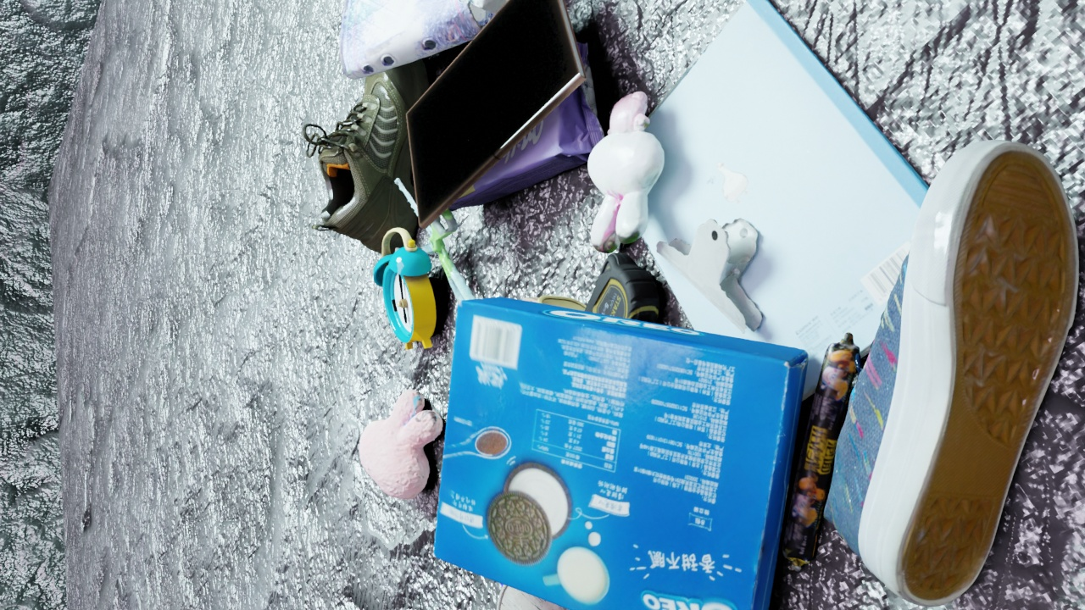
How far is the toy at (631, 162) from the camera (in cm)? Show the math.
Edge pixels: (623, 97), (629, 244)
Real span across the line of sight ≈ 11.2 cm
Apparent span = √((629 − 623)² + (244 − 97)²) = 147 px
Focal length ≈ 780 px
Depth = focal length × real span / apparent span = 780 × 11.2 / 147 = 59.4 cm
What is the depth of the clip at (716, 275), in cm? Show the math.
Edge pixels: (662, 241), (756, 330)
Real span across the line of sight ≈ 8.9 cm
Apparent span = √((756 − 662)² + (330 − 241)²) = 129 px
Depth = focal length × real span / apparent span = 780 × 8.9 / 129 = 53.8 cm
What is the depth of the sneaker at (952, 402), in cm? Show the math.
Edge pixels: (1040, 153), (884, 585)
Real span across the line of sight ≈ 24.3 cm
Apparent span = √((1040 − 884)² + (585 − 153)²) = 459 px
Depth = focal length × real span / apparent span = 780 × 24.3 / 459 = 41.3 cm
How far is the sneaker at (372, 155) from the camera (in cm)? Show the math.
Edge pixels: (391, 69), (377, 251)
Real span across the line of sight ≈ 20.0 cm
Apparent span = √((391 − 377)² + (251 − 69)²) = 183 px
Depth = focal length × real span / apparent span = 780 × 20.0 / 183 = 85.2 cm
